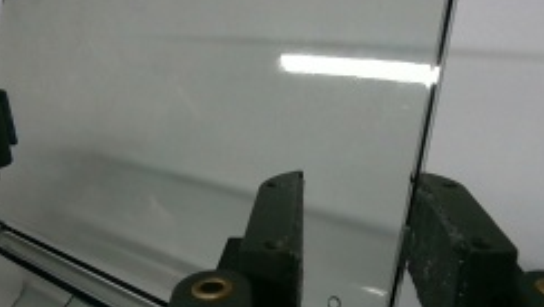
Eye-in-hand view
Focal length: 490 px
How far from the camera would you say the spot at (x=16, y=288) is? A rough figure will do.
223 mm
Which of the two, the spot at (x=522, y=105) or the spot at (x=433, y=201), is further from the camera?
the spot at (x=522, y=105)
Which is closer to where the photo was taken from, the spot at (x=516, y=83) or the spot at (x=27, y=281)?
the spot at (x=516, y=83)
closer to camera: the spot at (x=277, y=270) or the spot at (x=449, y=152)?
the spot at (x=277, y=270)
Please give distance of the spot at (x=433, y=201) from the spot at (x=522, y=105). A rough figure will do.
116 mm
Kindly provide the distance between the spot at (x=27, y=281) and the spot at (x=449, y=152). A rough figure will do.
193 mm
